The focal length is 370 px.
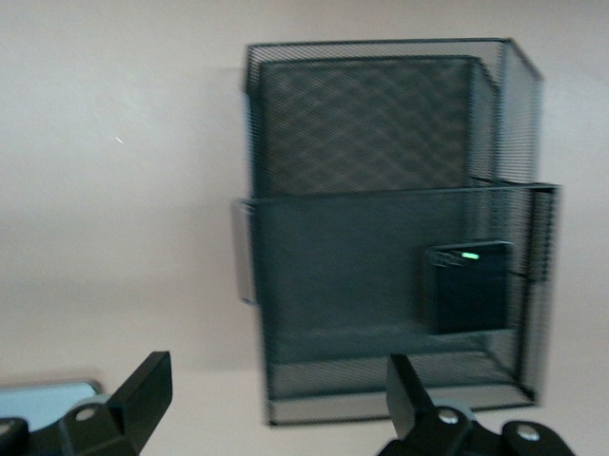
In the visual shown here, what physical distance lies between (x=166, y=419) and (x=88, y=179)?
32.2 cm

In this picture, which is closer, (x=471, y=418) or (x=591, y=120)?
(x=471, y=418)

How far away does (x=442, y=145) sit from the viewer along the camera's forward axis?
429mm

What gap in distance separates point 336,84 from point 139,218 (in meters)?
0.274

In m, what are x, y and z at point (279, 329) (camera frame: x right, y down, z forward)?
(-0.034, 0.123, 0.453)

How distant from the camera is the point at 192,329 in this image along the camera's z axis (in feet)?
1.503

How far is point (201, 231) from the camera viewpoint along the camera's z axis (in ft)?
1.427

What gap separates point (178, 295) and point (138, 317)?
2.29 inches

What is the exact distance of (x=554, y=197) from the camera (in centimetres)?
29.3

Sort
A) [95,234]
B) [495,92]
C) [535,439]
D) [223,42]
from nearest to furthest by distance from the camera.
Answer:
[535,439] < [495,92] < [223,42] < [95,234]

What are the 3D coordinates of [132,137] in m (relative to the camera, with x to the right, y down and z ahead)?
(-0.195, -0.104, 0.411)

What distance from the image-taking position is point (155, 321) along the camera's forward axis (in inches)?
17.88

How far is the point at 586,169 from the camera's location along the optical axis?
443 mm

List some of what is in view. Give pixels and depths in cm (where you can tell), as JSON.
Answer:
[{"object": "black mesh basket", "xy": [381, 115]}, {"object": "small black folded phone", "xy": [467, 286], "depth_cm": 31.4}]

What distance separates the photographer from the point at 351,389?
34.9 cm

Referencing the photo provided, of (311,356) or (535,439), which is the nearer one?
(535,439)

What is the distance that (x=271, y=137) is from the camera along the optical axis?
416 mm

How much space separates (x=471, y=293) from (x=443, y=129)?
204mm
